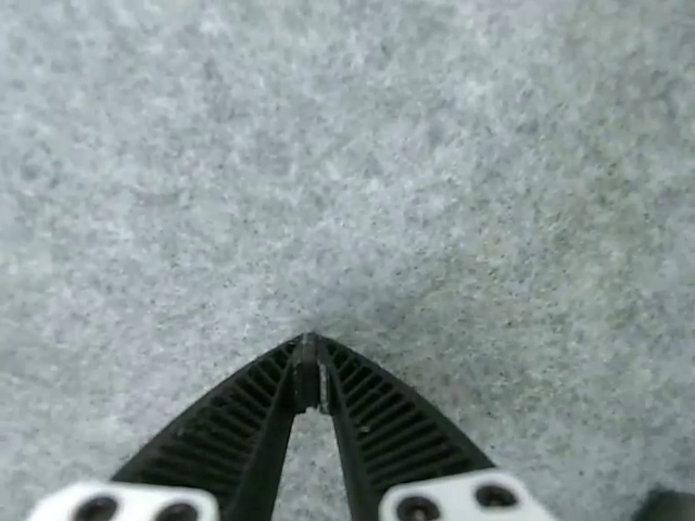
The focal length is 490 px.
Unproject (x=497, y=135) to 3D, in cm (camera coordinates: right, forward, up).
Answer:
(3.6, 10.9, 2.7)

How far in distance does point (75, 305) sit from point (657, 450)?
15.4 cm

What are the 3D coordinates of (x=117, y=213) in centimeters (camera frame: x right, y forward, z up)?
(-4.8, 11.0, 1.0)

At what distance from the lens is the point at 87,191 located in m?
0.109

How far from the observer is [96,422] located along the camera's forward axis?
12.5 centimetres

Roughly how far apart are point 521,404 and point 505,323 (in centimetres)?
2.3

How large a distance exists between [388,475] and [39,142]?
9.7cm

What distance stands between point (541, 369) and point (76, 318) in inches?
4.48

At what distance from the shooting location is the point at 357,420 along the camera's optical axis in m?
0.094

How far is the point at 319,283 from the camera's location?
0.384ft

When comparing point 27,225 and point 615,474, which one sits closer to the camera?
point 27,225

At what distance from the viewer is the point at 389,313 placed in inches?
4.70

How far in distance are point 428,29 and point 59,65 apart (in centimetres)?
7.7

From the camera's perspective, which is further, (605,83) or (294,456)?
(294,456)

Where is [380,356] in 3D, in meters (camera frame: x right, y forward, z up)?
(0.011, 0.122, -0.025)

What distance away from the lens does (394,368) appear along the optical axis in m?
0.123

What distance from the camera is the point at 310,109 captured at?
0.106 meters

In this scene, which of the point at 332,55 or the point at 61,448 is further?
the point at 61,448

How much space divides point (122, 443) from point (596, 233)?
128mm

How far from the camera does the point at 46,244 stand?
0.366 feet

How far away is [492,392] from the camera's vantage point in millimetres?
126
